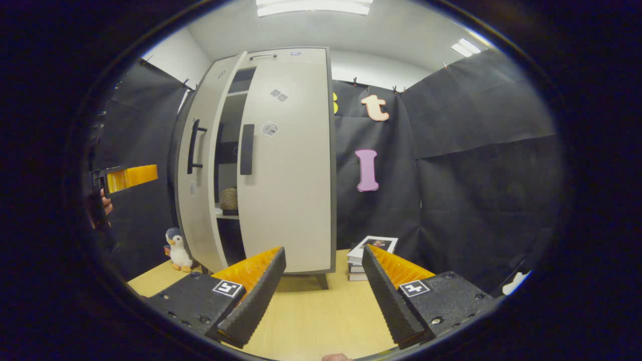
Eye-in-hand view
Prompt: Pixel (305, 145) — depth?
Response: 41.6cm

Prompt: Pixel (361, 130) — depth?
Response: 95.3cm

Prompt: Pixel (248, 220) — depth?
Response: 38.1cm

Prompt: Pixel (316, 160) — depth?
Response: 42.9cm

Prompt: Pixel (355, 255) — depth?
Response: 62.4cm

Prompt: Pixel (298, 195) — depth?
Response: 41.9cm

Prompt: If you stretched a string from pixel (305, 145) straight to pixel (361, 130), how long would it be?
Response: 67.5cm

